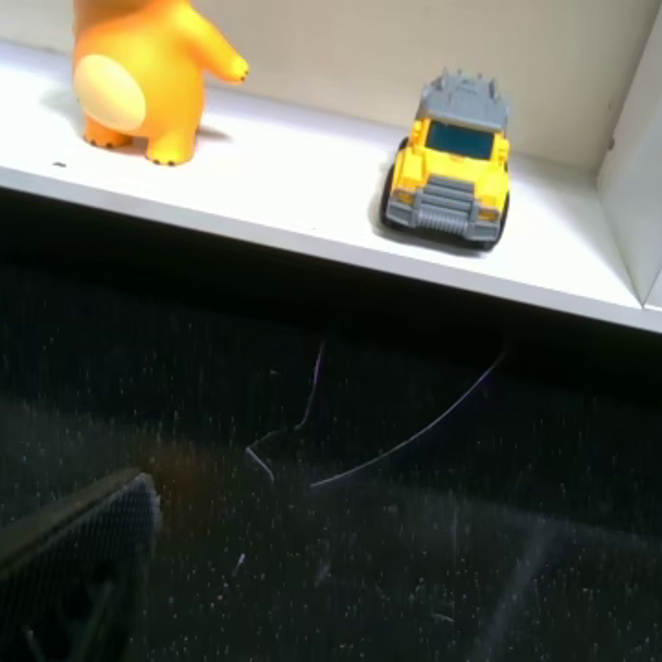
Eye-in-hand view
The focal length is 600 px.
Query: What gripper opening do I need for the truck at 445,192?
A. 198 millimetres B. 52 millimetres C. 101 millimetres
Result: B.
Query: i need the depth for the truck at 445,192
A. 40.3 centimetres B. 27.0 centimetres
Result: B.
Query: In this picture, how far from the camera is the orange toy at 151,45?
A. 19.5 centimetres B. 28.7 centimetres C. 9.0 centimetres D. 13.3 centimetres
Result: B.
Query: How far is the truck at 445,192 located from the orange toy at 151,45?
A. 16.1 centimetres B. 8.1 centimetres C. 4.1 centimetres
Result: A.
